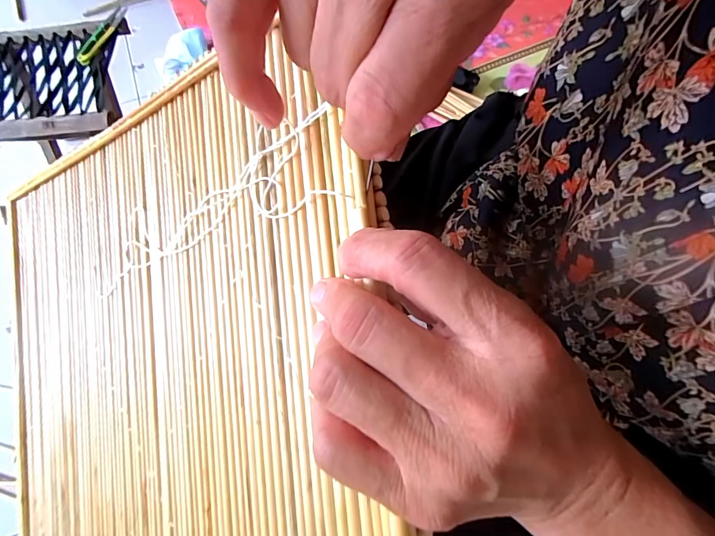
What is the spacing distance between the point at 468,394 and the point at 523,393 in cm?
1.6

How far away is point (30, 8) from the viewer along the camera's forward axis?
100.4cm

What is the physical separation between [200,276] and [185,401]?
77mm

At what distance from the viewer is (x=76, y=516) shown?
1.058 feet

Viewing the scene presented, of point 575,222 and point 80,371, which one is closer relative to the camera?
point 575,222

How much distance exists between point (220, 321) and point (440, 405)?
0.15 meters

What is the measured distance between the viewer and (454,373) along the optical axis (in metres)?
0.13

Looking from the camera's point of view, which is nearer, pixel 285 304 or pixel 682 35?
pixel 682 35

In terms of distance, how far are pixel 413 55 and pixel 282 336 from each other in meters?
0.14

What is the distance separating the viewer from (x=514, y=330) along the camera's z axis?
125 millimetres

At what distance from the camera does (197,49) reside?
2.798 feet

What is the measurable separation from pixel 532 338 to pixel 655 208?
0.291 ft

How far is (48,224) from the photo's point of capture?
0.37 meters

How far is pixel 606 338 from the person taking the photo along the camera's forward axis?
193mm

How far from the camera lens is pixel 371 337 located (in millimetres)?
130

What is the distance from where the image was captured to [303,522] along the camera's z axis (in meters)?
0.19

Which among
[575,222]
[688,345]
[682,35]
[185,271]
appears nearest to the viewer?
[682,35]

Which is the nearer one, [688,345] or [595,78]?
[688,345]

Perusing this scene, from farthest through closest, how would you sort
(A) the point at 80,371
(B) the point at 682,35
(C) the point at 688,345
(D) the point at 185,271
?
(A) the point at 80,371, (D) the point at 185,271, (C) the point at 688,345, (B) the point at 682,35

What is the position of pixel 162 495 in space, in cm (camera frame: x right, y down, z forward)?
(-12.3, 14.3, 25.7)

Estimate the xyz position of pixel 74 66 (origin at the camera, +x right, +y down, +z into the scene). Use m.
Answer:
(-0.447, -0.319, 0.612)

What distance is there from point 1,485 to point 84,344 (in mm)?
532

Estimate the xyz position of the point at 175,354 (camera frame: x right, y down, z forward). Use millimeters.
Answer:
(-115, 54, 255)
